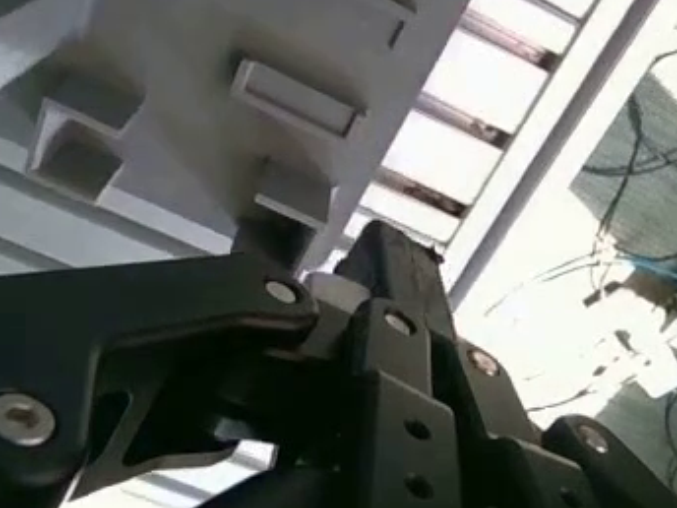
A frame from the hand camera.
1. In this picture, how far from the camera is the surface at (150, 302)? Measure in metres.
Roughly 0.101 m from the viewpoint.
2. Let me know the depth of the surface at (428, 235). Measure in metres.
0.387 m from the camera.
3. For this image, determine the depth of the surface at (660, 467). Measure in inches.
I'd estimate 59.4 in.
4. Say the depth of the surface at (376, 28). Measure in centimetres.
Approximately 32.5 cm.
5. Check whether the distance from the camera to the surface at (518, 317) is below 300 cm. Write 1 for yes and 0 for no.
1
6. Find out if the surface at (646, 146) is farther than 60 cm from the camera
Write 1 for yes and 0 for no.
1
